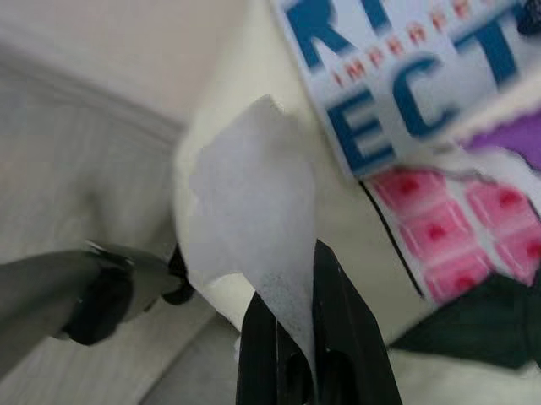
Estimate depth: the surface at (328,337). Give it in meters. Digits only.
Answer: 0.064
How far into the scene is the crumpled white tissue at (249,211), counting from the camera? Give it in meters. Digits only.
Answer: 0.083
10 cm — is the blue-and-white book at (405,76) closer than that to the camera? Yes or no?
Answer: no
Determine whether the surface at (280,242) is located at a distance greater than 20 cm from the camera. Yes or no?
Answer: no
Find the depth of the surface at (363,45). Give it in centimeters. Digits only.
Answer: 18.1
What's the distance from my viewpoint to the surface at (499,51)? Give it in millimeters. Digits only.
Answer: 165
